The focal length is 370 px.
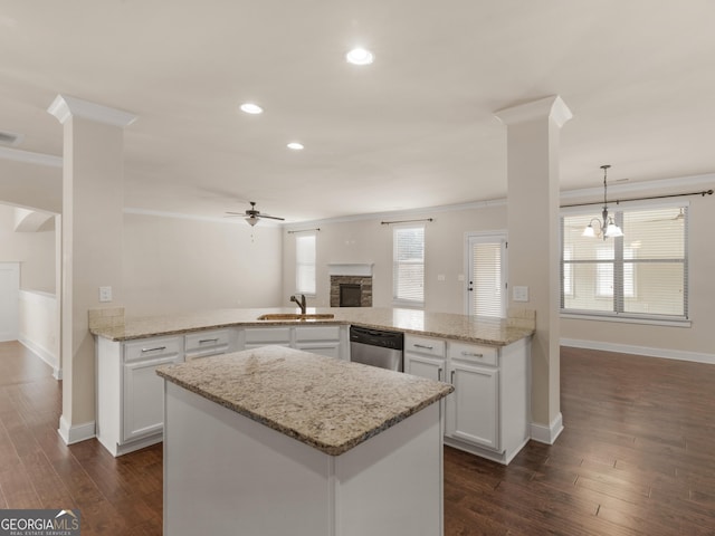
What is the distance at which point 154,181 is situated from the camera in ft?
17.4

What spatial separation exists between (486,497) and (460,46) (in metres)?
2.64

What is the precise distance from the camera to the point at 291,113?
3.00m

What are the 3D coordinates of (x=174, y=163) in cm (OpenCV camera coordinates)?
(-221, -126, 442)

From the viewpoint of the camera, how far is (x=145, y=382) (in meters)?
2.72

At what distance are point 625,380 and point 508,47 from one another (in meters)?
4.22

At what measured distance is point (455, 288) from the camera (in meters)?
7.27

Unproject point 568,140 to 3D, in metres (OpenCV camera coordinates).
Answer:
(2.10, -1.28, 3.65)

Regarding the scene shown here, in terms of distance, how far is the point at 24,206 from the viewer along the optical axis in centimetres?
392

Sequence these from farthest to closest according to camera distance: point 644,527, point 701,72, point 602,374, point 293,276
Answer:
point 293,276
point 602,374
point 701,72
point 644,527

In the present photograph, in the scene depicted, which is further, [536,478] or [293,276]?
[293,276]

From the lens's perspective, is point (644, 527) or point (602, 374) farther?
point (602, 374)

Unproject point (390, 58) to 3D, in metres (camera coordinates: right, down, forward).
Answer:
(0.20, -1.26, 2.20)

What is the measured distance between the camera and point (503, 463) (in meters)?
2.55

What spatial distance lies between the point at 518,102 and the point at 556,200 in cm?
83

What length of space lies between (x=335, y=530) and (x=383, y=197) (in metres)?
5.86

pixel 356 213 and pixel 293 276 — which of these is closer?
pixel 356 213

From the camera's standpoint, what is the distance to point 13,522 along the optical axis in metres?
1.96

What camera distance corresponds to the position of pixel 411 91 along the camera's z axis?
2613 millimetres

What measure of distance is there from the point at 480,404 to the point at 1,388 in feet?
17.4

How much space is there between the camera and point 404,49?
83.0 inches

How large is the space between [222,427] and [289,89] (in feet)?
7.38

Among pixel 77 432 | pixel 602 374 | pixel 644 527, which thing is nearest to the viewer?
pixel 644 527
